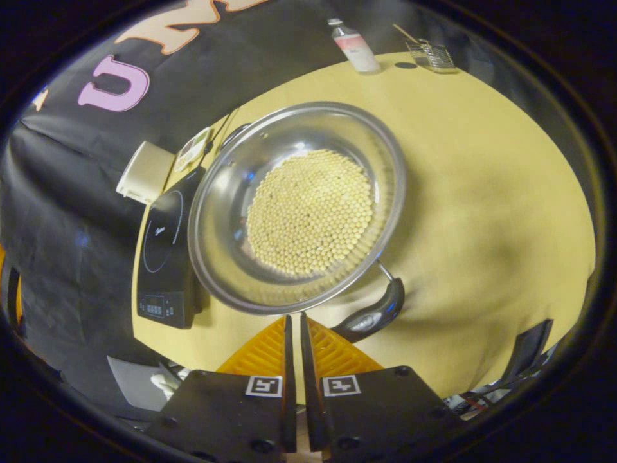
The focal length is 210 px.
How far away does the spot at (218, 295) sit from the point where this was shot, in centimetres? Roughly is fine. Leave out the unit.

21

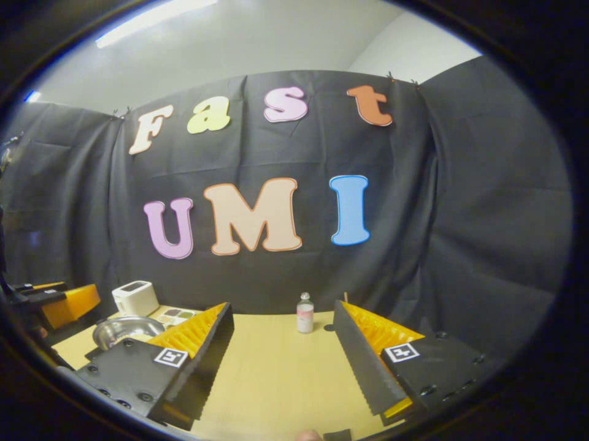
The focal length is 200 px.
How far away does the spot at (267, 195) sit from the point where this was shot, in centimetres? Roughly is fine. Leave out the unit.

72

